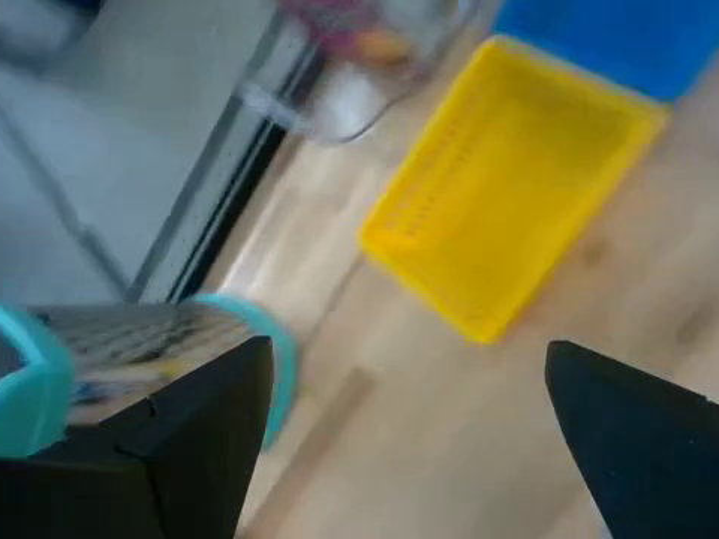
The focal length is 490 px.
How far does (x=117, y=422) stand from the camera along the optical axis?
0.222 feet

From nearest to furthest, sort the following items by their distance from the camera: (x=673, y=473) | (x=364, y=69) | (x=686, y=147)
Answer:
1. (x=673, y=473)
2. (x=686, y=147)
3. (x=364, y=69)

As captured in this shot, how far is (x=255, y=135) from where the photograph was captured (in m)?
0.443

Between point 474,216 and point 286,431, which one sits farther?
point 286,431

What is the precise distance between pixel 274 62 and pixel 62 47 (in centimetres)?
193.4

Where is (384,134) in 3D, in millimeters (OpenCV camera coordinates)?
(20, -108, 388)

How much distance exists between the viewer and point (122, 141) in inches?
65.16

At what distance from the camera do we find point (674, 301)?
274 mm

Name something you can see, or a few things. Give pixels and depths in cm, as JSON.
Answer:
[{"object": "yellow tray", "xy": [513, 178], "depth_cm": 32.9}]

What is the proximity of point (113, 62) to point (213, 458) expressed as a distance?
199.8cm

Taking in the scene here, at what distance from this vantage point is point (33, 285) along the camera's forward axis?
1.956 m

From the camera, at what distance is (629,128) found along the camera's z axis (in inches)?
10.18

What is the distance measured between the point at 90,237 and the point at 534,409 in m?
1.858

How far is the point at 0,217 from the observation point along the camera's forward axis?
2.095 m

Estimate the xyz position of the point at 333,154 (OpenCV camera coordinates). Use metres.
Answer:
(-0.022, -0.097, 0.412)

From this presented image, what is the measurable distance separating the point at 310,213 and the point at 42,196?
6.477ft

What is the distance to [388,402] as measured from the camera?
360mm

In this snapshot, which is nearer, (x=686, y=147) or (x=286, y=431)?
(x=686, y=147)
